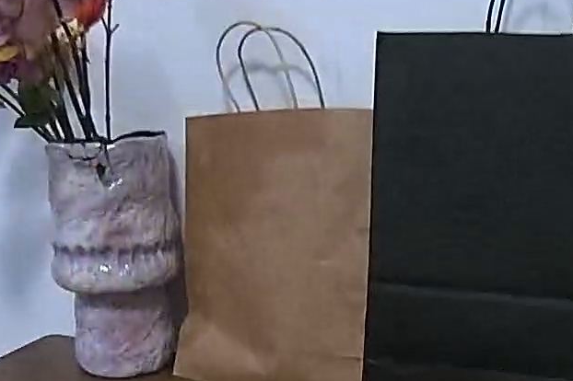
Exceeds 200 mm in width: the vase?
no
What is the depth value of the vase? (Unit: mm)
620
